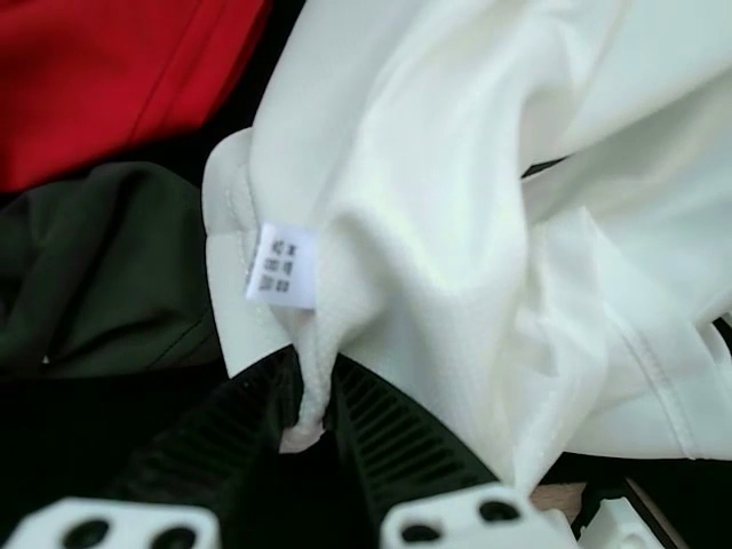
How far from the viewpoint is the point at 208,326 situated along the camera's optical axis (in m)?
0.199

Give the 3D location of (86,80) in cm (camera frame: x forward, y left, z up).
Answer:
(20.3, 10.9, 7.4)

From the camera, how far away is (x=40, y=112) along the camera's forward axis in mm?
209

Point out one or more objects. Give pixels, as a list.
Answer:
- white shirt [458,229]
- small tag [283,267]

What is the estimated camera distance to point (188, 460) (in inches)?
3.45

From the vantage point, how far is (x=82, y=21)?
7.70 inches

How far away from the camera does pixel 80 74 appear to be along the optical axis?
202 millimetres

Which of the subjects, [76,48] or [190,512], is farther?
[76,48]

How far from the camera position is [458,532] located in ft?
0.235

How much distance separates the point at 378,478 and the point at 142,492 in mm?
37

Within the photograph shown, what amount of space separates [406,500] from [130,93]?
18.6cm

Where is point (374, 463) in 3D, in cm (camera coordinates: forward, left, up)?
(8.9, -0.2, -3.3)

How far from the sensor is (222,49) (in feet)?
0.635

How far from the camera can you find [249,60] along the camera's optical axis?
7.96 inches

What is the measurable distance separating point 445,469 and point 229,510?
0.035 metres

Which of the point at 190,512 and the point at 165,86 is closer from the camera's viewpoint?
the point at 190,512

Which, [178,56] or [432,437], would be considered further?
[178,56]
